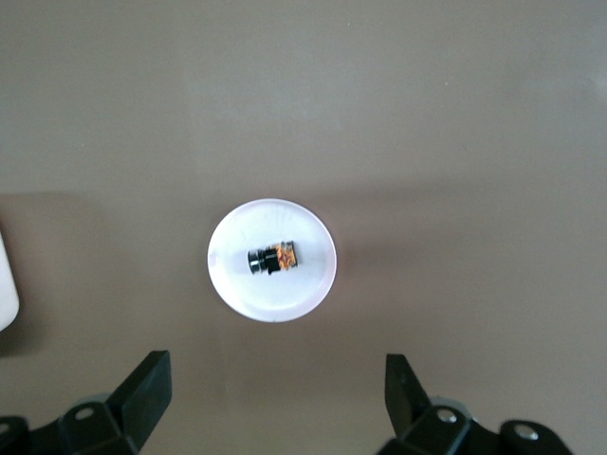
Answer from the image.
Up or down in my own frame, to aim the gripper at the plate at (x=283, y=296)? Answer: down
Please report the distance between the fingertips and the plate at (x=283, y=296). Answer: 39.4 cm
